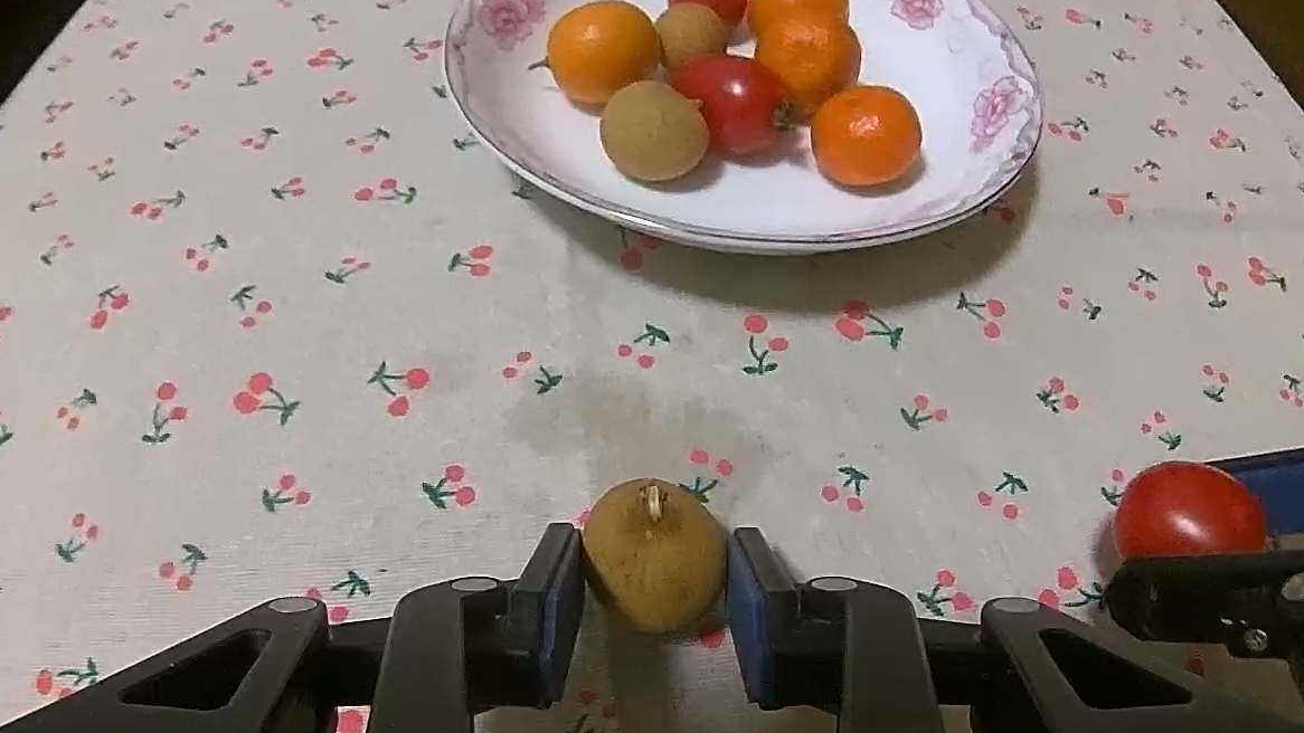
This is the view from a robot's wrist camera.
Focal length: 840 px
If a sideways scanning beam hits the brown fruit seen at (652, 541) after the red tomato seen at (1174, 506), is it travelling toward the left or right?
Left
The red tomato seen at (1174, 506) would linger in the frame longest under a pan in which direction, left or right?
Right
